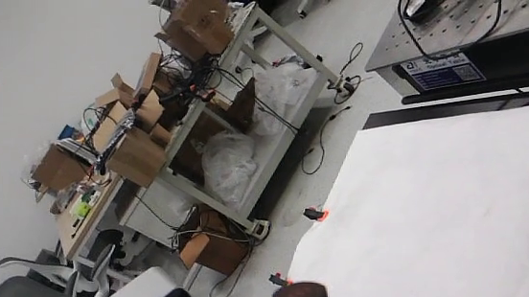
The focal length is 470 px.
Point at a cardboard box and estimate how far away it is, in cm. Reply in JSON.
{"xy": [58, 170], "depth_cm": 351.2}
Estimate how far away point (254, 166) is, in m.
2.729
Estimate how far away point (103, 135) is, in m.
2.747
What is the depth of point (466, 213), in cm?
53.6
